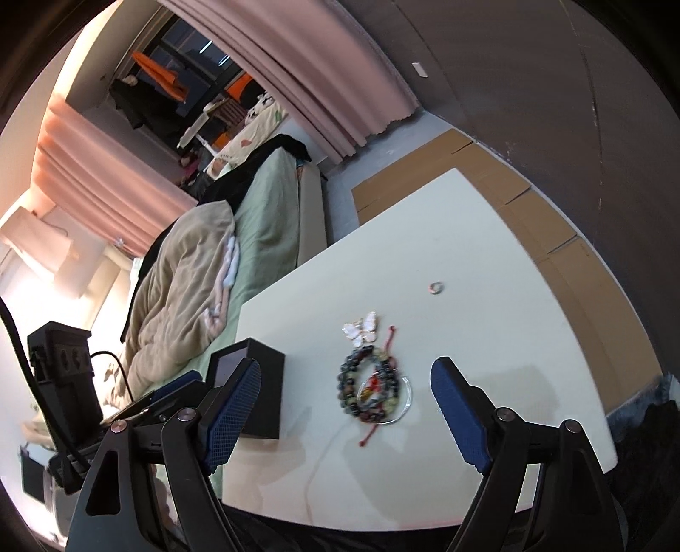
Q1. Let me know how far beyond the surface at (516, 230) the surface at (406, 80) sits along the viewing direction.
A1. 54.7cm

Q2. Is the surface at (331, 161) nearer to the camera than the surface at (349, 508), or the other way round?
A2. The surface at (349, 508)

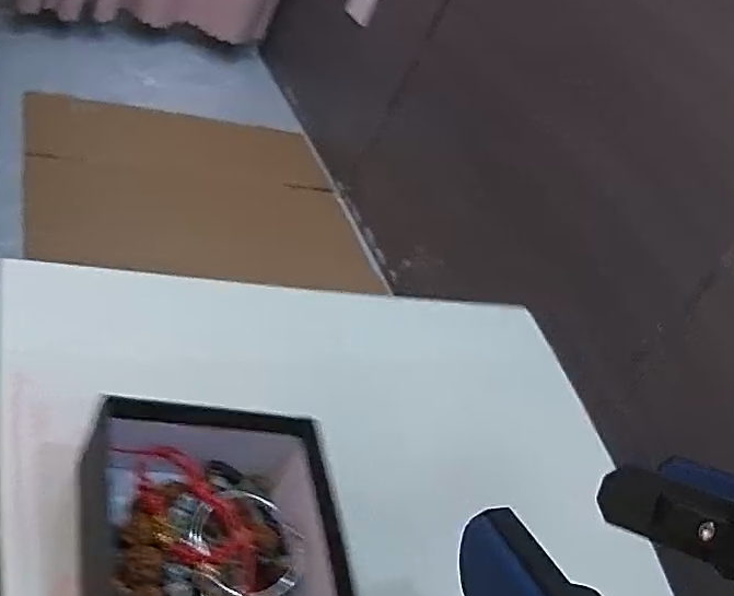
Q3. Let me know how far beyond the surface at (561, 437) the surface at (484, 85) sits along the viewing direction.
A3. 65.3cm

Q4. Is the surface at (144, 114) nearer to the camera than the surface at (508, 207), or the other way round?
A4. The surface at (508, 207)

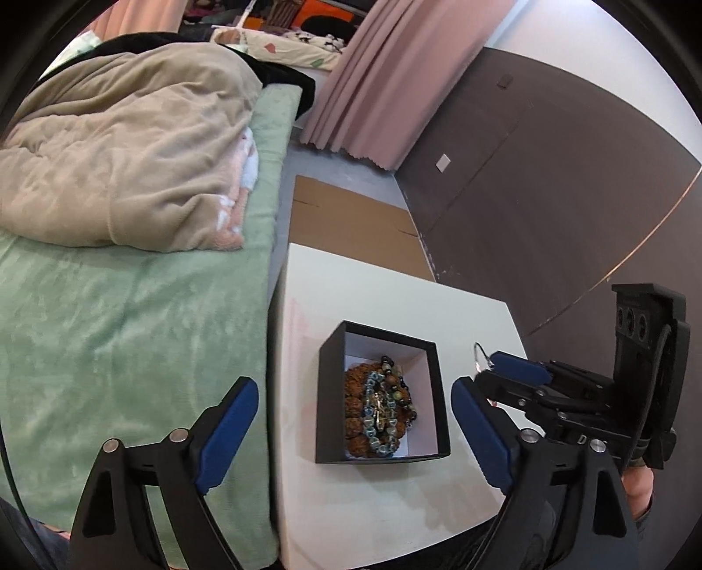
Q5. Is the surface at (419, 522) nearer to the camera than the surface at (566, 166), or the other way round?
A5. The surface at (419, 522)

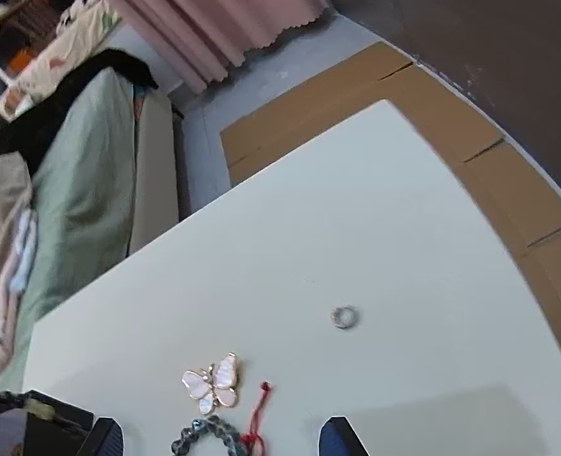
Q6. Is the surface at (173, 78) nearer to the camera than the surface at (379, 207), or the other way round?
A6. The surface at (379, 207)

